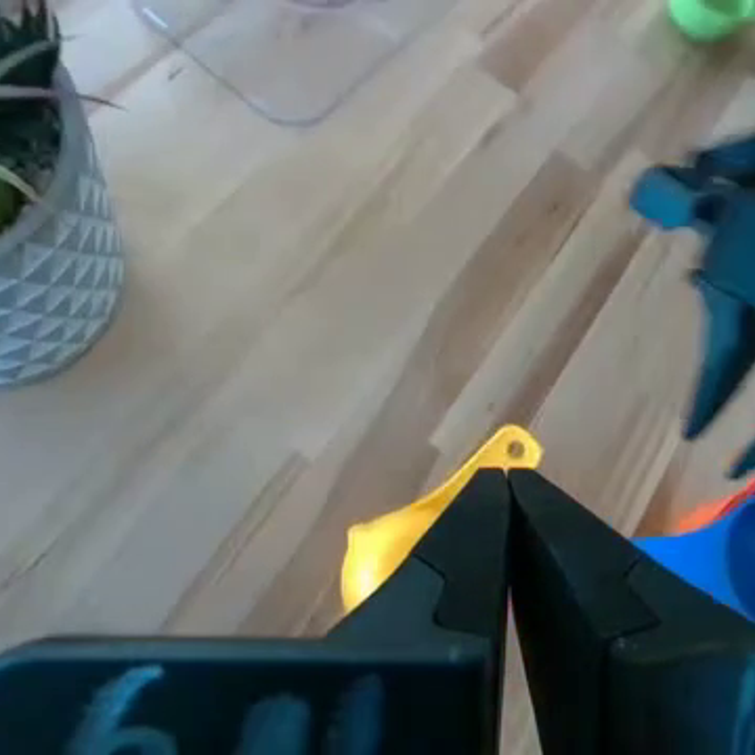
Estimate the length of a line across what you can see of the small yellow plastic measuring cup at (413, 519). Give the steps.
Real span ≈ 12.7 cm
Edges: (342, 576), (525, 433)
Span in pixels = √((525 − 342)² + (576 − 433)²) = 232 px
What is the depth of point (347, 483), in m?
0.367
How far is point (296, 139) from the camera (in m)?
0.422
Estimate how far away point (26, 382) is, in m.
0.331
